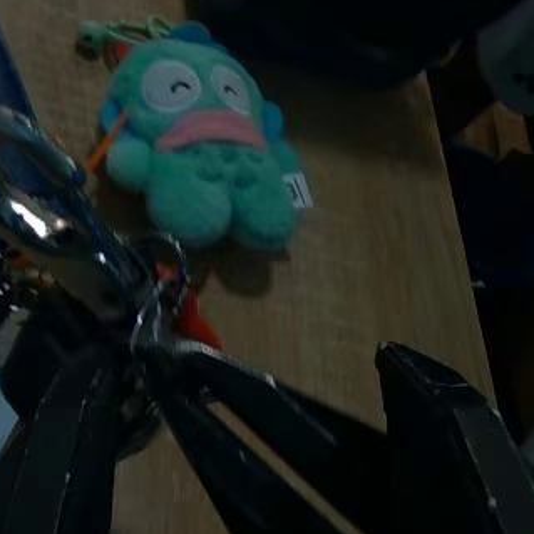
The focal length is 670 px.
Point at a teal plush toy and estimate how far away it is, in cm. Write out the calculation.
Location: (201, 146)
Edges: (121, 64), (288, 238)
Span in pixels = √((288 - 121)² + (238 - 64)²) = 241 px
Physical span ≈ 9.5 cm
Depth = focal length × physical span / span in pixels = 670 × 9.5 / 241 = 26.4 cm
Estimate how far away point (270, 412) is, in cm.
10.7
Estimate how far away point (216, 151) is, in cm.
25.4
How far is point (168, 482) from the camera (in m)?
0.231
